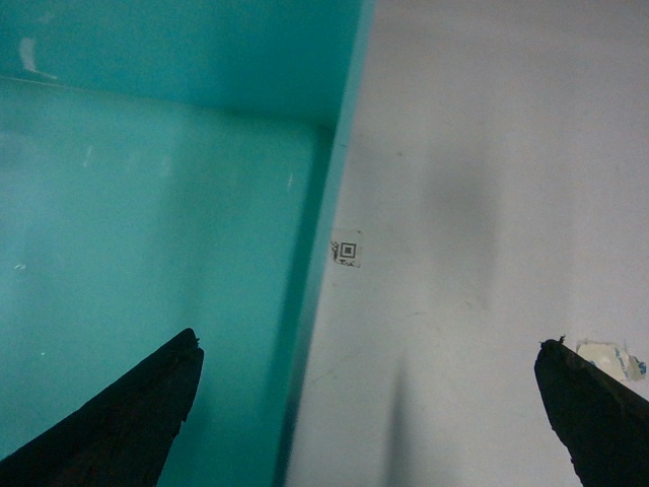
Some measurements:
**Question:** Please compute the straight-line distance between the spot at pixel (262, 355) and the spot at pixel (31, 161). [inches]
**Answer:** About 6.3 in

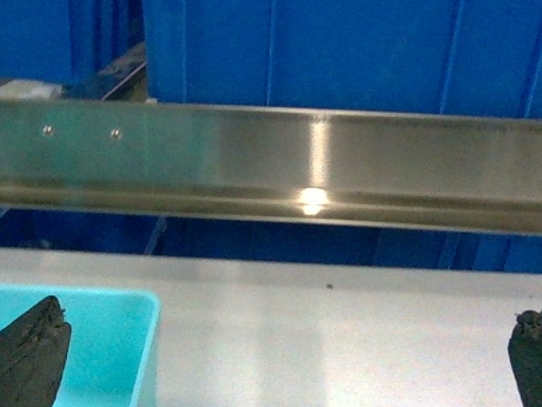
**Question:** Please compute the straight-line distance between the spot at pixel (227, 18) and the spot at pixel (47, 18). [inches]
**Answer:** About 9.5 in

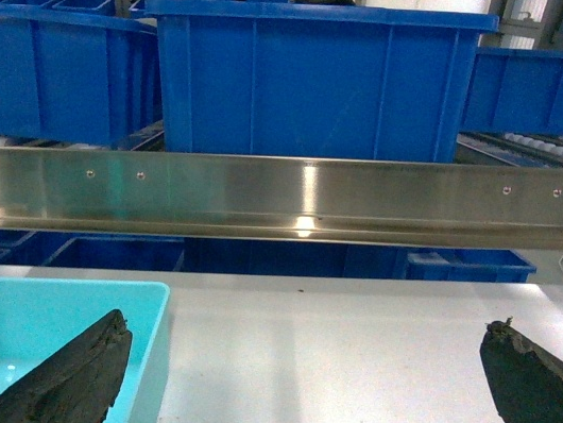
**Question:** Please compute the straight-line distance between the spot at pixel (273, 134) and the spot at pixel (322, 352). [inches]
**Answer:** About 9.5 in

